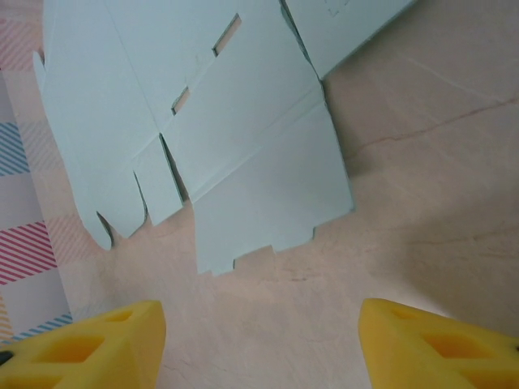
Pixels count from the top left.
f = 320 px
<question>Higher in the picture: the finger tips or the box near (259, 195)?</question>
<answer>the box near (259, 195)</answer>
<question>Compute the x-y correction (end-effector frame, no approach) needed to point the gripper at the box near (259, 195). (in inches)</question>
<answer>left 0.0 / up 0.7</answer>
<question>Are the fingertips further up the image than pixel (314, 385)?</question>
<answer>yes</answer>
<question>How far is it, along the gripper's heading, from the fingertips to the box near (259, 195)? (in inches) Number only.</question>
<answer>1.7</answer>
